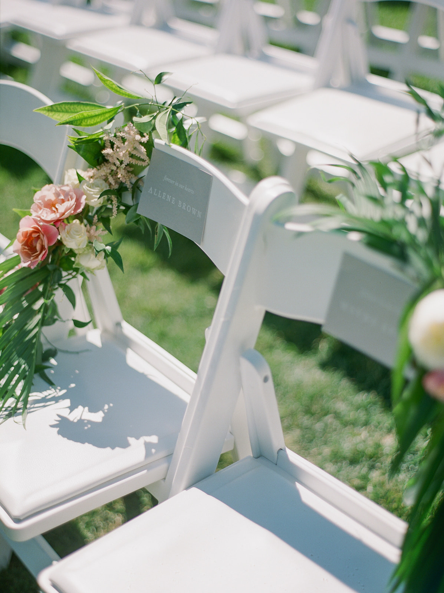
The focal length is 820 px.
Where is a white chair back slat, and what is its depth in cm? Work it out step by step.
Location: (217, 207)
Edges: (187, 151), (225, 272)
Size in pixels = sqrt((225 - 187)^2 + (272 - 151)^2) = 127 px
Physical size ≈ 20.5 cm
Depth = focal length * physical size / size in pixels = 820 * 20.5 / 127 = 132.4 cm
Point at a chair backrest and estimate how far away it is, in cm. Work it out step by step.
Location: (289, 294)
Edges: (166, 479), (344, 237)
Size in pixels = sqrt((344 - 166)^2 + (479 - 237)^2) = 300 px
Physical size ≈ 44.6 cm
Depth = focal length * physical size / size in pixels = 820 * 44.6 / 300 = 121.9 cm
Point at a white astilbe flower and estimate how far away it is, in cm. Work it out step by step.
Location: (122, 156)
Edges: (109, 186), (135, 127)
Size in pixels = sqrt((135 - 109)^2 + (186 - 127)^2) = 64 px
Physical size ≈ 11.0 cm
Depth = focal length * physical size / size in pixels = 820 * 11.0 / 64 = 140.9 cm
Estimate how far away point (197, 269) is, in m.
2.745
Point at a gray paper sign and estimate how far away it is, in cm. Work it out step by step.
Location: (368, 308)
Edges: (357, 258), (377, 360)
Size in pixels = sqrt((377 - 357)^2 + (360 - 258)^2) = 104 px
Physical size ≈ 14.0 cm
Depth = focal length * physical size / size in pixels = 820 * 14.0 / 104 = 110.4 cm
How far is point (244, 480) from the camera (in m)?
1.341
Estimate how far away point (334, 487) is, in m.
1.309
